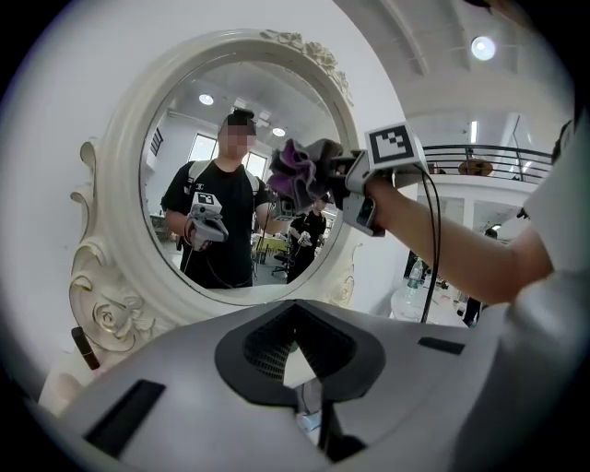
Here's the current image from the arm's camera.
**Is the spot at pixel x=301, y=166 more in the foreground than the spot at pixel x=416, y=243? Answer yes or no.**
No.

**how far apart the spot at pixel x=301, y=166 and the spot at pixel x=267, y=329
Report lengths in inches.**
Roughly 10.0 inches.

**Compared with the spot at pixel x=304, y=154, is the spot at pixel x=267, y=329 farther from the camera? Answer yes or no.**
No.

